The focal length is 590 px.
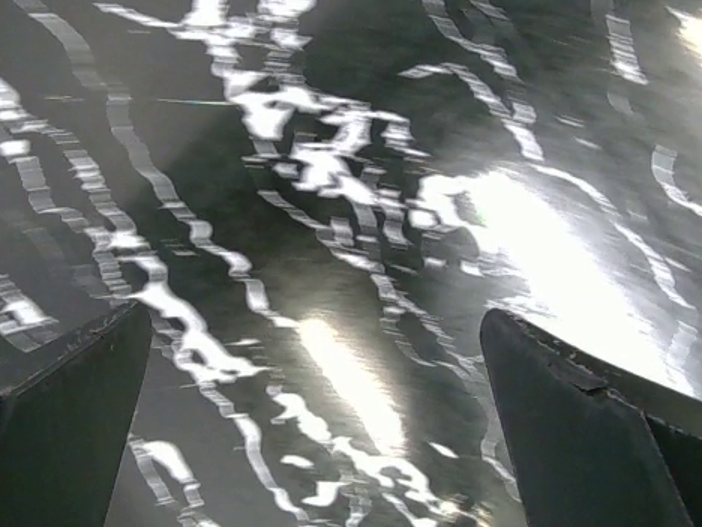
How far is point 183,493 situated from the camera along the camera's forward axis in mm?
288

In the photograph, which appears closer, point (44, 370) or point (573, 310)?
point (44, 370)

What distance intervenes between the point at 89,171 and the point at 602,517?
248 mm

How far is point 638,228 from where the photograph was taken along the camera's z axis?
0.827 ft

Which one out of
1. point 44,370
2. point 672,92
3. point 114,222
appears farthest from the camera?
point 114,222

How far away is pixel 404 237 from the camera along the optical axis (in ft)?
0.85

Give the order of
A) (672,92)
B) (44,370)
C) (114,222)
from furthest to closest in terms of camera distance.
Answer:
1. (114,222)
2. (672,92)
3. (44,370)

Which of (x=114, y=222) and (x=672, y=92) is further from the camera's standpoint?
(x=114, y=222)

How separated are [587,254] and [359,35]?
5.32 inches

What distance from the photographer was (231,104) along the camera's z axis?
254mm

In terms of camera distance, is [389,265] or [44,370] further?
[389,265]

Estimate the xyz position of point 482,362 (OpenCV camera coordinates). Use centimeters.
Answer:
(5.9, 4.4, 26.6)

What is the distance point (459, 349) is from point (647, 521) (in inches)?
7.36

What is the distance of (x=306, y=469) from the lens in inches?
11.05

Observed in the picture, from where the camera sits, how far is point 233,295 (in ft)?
0.88

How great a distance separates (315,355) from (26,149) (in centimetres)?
16.6

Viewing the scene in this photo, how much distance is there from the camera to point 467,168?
252 millimetres

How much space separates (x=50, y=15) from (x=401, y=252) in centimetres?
19.0

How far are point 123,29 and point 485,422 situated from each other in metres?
0.24

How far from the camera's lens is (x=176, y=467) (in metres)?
0.28

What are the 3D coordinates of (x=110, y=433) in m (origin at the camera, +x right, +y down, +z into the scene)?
(-0.051, 0.036, 0.123)

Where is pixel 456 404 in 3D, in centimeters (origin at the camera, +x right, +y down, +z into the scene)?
(4.8, 6.4, 27.0)

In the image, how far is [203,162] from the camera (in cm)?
25.9
